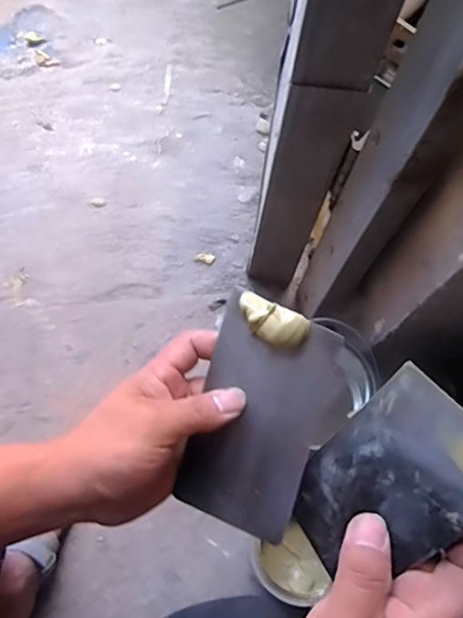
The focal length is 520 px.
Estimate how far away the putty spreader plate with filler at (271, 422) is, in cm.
31.0
